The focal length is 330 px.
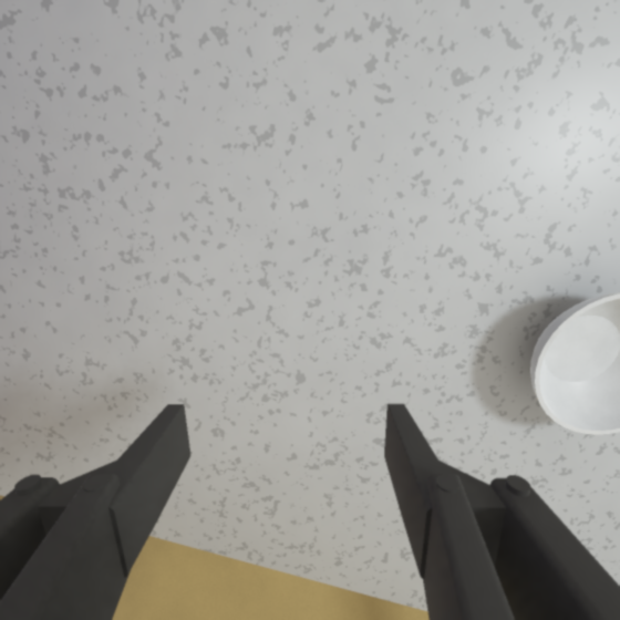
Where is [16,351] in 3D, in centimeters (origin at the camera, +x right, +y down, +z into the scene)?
(-22.7, 3.2, 25.3)

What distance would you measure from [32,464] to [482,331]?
0.387m

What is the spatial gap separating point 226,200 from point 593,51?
23.2cm

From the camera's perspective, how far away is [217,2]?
0.608 ft

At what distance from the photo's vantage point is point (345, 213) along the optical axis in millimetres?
217

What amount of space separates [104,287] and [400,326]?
0.707 ft

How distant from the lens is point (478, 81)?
19.3cm

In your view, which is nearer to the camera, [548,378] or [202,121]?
[202,121]

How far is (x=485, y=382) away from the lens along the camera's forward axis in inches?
9.88

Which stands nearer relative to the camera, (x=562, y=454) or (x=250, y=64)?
(x=250, y=64)

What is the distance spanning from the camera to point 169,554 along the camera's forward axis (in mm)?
493

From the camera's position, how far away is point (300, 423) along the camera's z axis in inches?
10.46

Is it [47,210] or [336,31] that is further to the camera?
[47,210]

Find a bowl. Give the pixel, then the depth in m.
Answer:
(581, 367), 0.241 m

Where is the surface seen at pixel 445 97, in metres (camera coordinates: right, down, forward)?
(0.081, -0.127, 0.196)

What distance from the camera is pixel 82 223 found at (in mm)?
223

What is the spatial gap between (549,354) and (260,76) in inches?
10.61

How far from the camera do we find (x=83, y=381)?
0.851 feet
